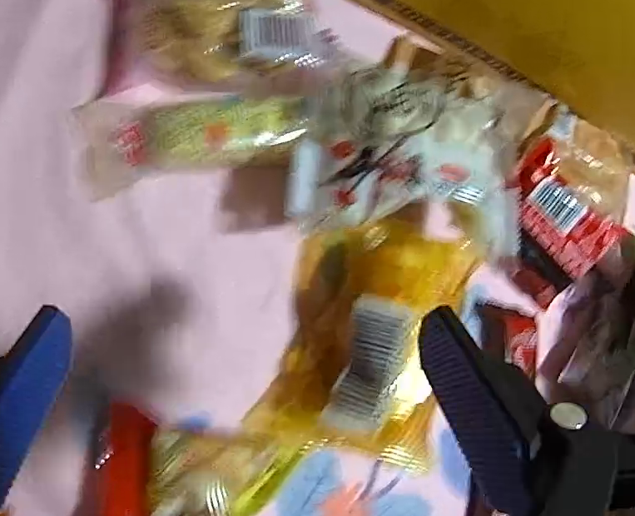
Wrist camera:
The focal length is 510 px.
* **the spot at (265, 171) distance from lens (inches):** 8.7
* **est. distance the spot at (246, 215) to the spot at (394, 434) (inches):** 4.4
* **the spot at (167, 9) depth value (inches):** 7.4
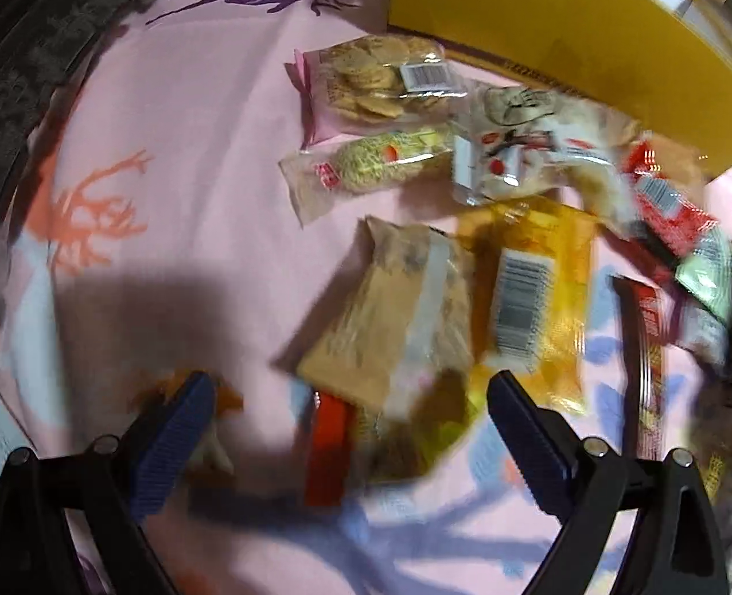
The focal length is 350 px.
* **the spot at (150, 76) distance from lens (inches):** 7.9
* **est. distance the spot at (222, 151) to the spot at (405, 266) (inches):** 5.2
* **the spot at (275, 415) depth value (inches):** 6.1
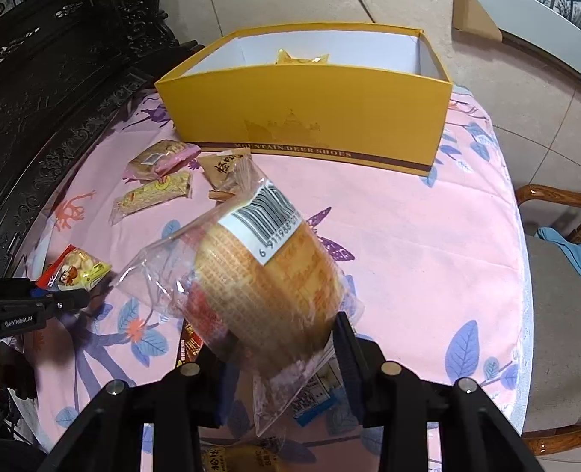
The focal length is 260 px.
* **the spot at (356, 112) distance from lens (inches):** 8.8
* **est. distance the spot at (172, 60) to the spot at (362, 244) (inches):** 21.4
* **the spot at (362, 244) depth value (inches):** 8.9
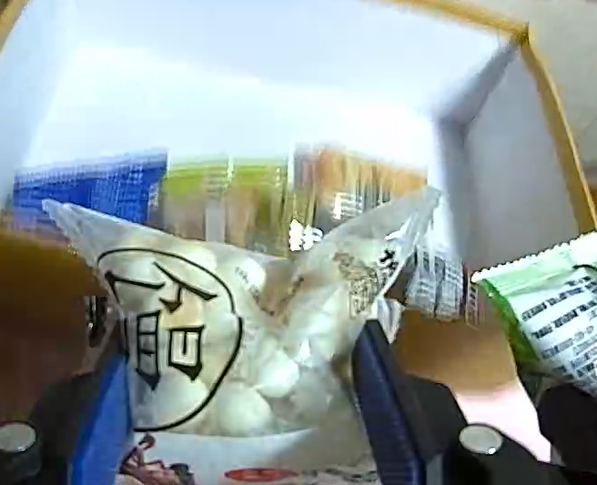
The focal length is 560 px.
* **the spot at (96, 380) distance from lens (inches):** 3.6
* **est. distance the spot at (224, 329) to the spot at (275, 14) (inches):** 11.8
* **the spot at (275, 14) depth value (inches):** 13.9
